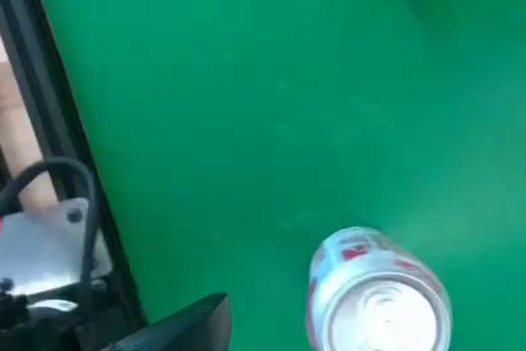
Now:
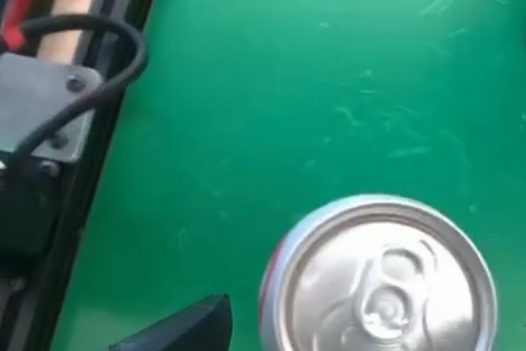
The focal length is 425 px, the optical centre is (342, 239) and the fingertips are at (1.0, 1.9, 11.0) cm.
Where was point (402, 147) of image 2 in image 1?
[339, 135]
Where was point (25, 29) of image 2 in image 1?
out of view
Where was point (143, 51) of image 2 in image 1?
[91, 177]
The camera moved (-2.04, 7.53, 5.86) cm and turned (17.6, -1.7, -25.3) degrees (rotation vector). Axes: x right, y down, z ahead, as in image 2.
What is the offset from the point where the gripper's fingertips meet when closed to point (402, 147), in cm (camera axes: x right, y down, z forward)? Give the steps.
Match in image 1: (339, 135)
Lens distortion: small
Without the rotation = (339, 135) rotated by (-17.6, 1.7, 25.3) degrees = (367, 275)
Disparity in y = 275 - 147 = 128 px
Pixels from centre = 275 - 239 = 36 px
Depth = (focal length · move down - pixels from centre · move ahead) / disparity = (425 · 7.53 - 36 · 5.86) / 128 = (3200.25 - 210.96) / 128 = 2989.29 / 128 = 23.4 cm
Right of the camera = (x - centre x) · depth / focal length = (402 - 342) · 23.4 / 425 = 3.3 cm
Down from the camera = (y - centre y) · depth / focal length = (147 - 239) · 23.4 / 425 = -5.1 cm
From the fingertips = (right, down, depth) - fingertips = (3.3, -5.1, 23.4) - (1.0, 1.9, 11.0) = (2.3, -7.0, 12.4) cm
Between the fingers? no
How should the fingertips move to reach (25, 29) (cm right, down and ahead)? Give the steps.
Match in image 1: out of view, so can't triangulate
Depth by eye ≈ 21.4 cm
Right of the camera ≈ -16.2 cm
Down from the camera ≈ -10.7 cm
From the fingertips = (right, down, depth) - fingertips = (-16.2, -10.7, 21.4) - (1.0, 1.9, 11.0) = (-17.2, -12.6, 10.4) cm
Between the fingers? no
